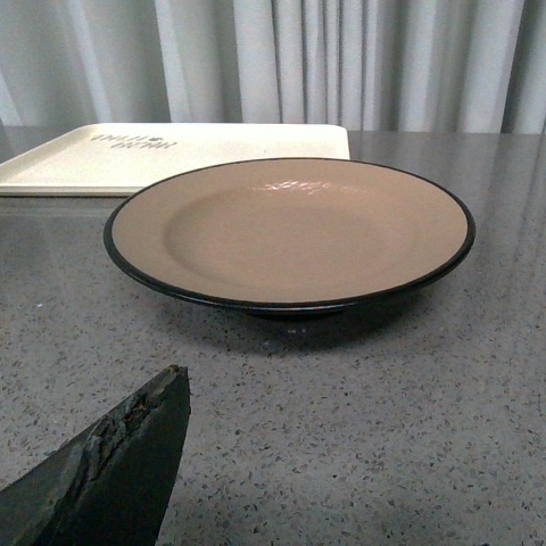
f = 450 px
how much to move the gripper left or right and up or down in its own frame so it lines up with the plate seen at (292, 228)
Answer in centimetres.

3.3 cm to the left and 6.5 cm down

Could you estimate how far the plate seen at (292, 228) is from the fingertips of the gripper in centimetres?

about 24.1 cm

